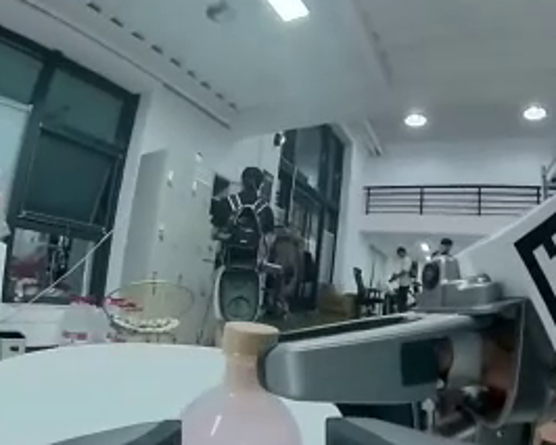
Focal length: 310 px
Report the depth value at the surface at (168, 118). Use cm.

Estimated at 314.2 cm.

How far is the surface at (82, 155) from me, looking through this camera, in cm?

That's 259.8 cm.

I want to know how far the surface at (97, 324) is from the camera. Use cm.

Depth: 207.6 cm.

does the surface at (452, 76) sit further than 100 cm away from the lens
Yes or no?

yes

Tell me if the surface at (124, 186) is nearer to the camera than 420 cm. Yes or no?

yes

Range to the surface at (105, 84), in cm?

Maybe 280.9 cm.

